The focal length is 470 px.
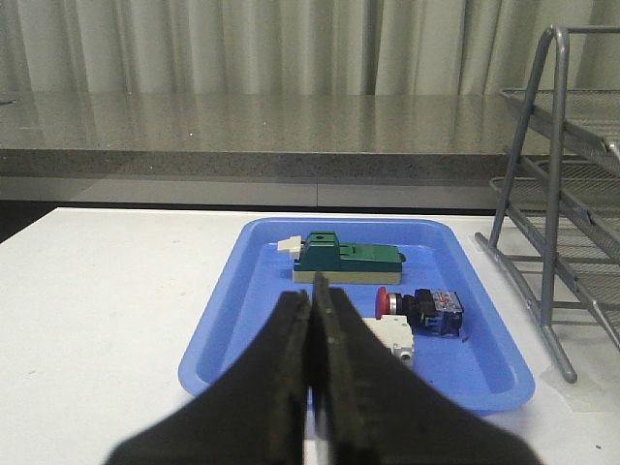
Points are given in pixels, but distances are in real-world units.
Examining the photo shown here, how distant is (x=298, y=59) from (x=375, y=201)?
0.579m

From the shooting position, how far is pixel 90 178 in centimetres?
73.6

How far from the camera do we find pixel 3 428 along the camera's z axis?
0.343 metres

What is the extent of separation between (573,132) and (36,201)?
2.456ft

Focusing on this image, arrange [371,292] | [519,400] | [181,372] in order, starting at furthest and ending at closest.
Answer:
[371,292], [181,372], [519,400]

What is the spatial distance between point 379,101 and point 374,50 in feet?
0.492

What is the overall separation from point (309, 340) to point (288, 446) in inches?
1.44

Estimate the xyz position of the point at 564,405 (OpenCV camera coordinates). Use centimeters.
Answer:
(19.2, 14.7, 36.3)

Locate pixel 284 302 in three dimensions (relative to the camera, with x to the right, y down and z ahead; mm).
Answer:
(-6, 21, 110)

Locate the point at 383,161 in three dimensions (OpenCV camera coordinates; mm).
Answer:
(106, -73, 697)

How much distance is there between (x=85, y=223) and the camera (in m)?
0.692

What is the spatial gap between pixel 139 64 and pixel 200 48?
17.3 centimetres

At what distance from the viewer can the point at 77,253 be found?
60.5 cm

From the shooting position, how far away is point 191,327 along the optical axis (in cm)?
45.7

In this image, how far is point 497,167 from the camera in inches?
27.08

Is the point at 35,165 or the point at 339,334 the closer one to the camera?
the point at 339,334

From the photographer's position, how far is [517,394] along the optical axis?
12.98 inches

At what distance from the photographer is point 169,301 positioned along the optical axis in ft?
1.639

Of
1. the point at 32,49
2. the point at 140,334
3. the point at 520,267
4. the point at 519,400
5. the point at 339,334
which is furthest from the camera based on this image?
the point at 32,49

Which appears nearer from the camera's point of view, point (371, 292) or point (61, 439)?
point (61, 439)

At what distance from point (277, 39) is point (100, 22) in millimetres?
439

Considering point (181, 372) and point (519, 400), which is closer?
point (519, 400)

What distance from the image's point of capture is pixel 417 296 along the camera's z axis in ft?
1.458
